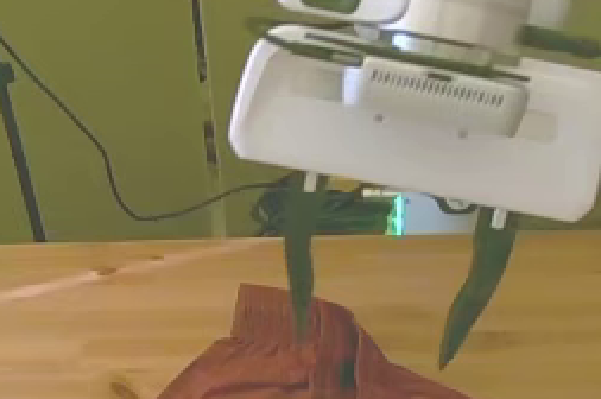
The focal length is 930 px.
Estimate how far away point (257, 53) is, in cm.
48.1
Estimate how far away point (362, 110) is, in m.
0.491
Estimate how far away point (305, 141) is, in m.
0.496
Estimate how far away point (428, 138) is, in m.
0.493
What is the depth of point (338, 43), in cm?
47.4
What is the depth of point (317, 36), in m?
0.473
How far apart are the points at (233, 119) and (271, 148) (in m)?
0.025
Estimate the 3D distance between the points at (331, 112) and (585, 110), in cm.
13.3
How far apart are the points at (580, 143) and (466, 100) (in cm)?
6.4
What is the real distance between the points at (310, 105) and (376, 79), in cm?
3.7
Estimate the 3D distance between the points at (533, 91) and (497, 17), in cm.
4.6
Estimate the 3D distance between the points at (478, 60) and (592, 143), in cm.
7.5
